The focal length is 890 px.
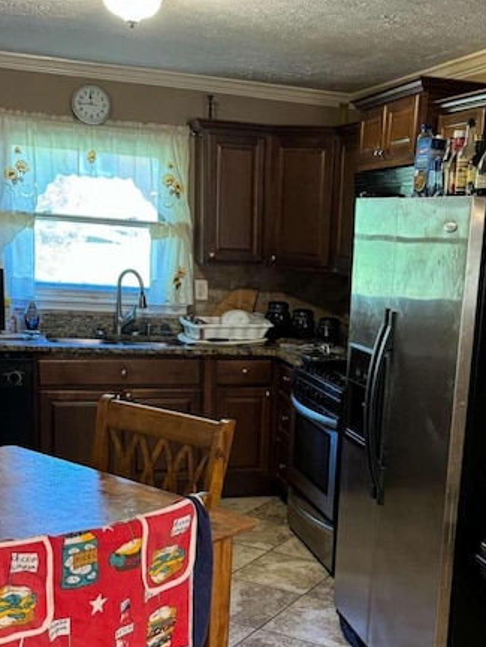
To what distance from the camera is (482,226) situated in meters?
2.56

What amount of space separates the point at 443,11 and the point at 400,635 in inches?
92.8

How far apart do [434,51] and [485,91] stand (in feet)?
2.89

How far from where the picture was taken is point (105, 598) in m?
1.43

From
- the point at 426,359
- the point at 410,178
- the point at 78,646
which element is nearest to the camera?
the point at 78,646

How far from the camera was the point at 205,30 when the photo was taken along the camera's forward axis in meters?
4.29

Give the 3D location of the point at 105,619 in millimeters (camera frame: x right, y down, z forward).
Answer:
(-224, 483, 1443)

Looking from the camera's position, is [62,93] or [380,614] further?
[62,93]

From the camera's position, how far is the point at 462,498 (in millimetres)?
2639

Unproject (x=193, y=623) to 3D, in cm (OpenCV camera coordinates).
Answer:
(-9, 56, 162)

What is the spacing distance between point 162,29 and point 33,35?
0.77m

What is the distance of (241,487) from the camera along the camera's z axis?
17.4 feet

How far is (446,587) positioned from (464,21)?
2.27 m

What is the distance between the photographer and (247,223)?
550 cm

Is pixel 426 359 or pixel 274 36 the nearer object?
pixel 426 359

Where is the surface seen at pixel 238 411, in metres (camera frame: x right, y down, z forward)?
(-0.02, 0.52, 5.22)

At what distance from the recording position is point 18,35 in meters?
4.77

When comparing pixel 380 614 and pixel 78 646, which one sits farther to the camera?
pixel 380 614

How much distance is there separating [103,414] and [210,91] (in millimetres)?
3570

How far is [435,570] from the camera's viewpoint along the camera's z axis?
8.88 feet

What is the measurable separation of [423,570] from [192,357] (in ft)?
8.42

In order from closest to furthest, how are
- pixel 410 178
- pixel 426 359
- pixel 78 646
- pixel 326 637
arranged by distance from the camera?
pixel 78 646, pixel 426 359, pixel 326 637, pixel 410 178

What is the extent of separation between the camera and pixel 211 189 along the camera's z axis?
216 inches
